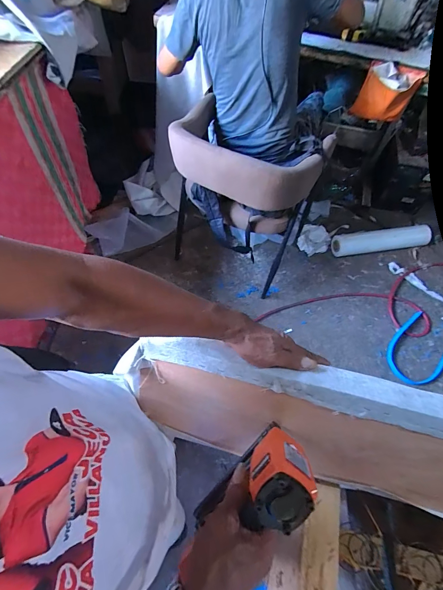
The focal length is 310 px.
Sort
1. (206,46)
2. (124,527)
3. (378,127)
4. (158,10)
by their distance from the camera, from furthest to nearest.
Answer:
(378,127)
(158,10)
(206,46)
(124,527)

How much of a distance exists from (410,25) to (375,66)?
0.19m

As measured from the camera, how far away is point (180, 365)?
45.4 centimetres

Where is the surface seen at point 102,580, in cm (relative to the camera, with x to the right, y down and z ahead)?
(-10.3, 24.8, 26.8)

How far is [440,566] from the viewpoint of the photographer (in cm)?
56.0

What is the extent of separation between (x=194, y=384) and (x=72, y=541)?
0.812ft

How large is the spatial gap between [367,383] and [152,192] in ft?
4.75

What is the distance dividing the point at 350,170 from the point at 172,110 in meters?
1.13

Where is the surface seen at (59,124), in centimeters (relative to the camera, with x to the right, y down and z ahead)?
(-63.8, -67.0, 121.3)

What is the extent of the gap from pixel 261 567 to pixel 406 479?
0.29m

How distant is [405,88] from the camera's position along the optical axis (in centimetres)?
109.2

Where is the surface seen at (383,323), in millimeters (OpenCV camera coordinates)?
(739, 132, 1404)

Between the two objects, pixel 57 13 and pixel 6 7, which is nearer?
pixel 6 7

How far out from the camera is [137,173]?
5.190 ft

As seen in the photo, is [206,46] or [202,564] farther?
[206,46]

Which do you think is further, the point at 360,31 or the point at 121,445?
the point at 360,31

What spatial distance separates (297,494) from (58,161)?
1.37 meters

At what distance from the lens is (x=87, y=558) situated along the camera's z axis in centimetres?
25.3

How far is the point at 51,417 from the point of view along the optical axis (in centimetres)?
25.0

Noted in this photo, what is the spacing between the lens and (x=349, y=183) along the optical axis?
1.80 meters

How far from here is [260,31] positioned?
0.88 metres

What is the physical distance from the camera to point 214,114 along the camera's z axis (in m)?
1.16

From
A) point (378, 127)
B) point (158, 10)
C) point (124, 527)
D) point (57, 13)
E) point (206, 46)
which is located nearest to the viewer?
point (124, 527)
